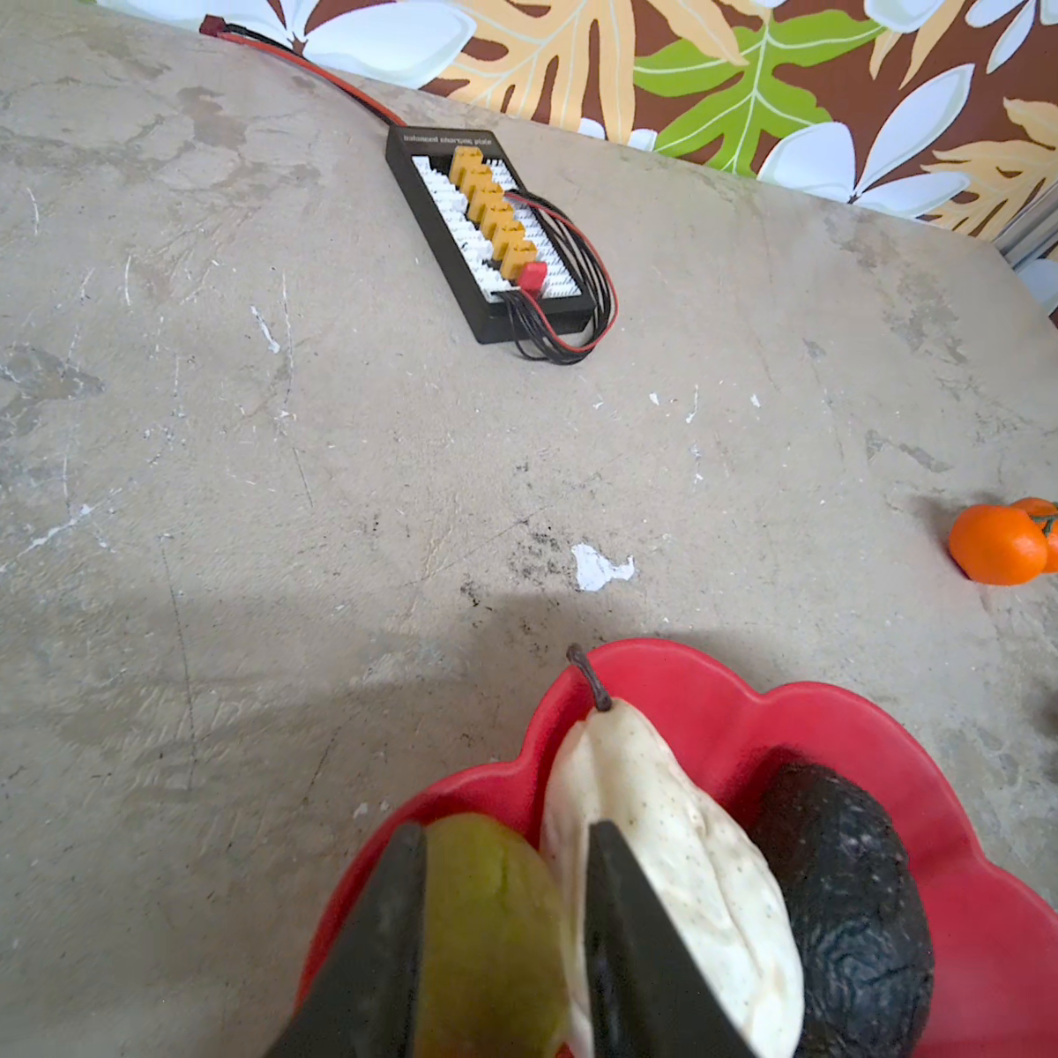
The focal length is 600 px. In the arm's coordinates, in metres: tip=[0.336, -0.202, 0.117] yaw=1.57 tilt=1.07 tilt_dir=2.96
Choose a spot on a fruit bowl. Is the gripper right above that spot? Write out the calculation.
Fruit bowl: at (1024, 997)
Where the gripper would land: (451, 882)
Error right in the image ≈ 0.192 m
Error up in the image ≈ -0.025 m
Image right, in the arm's axes = (cos(yaw), sin(yaw)) = (cos(1.57), sin(1.57)) = (0.001, 1.000)
Image up, in the arm's axes = (-sin(yaw), cos(yaw)) = (-1.000, 0.001)
Move = error right · image right + error up · image up = 0.192 · (0.001, 1.000) + (-0.025) · (-1.000, 0.001) = (0.025, 0.192) m
Target = tip + move = (0.336, -0.202) + (0.025, 0.192) = (0.361, -0.010) m
Distance to move = √(0.025² + 0.192²) = 0.194 m
Lined up (within 0.02 m)? 0.194 ≥ 0.02, so no
